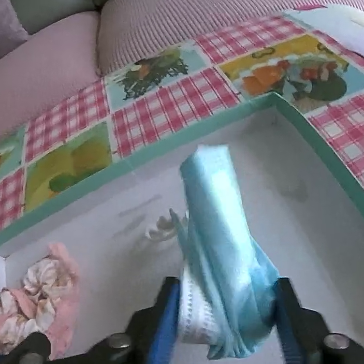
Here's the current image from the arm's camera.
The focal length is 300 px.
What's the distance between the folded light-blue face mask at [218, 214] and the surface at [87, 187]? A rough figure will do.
Approximately 14 centimeters.
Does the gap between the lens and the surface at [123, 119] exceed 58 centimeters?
no
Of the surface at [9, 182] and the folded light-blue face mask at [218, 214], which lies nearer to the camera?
the folded light-blue face mask at [218, 214]
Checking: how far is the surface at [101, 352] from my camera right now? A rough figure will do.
About 7 centimeters.
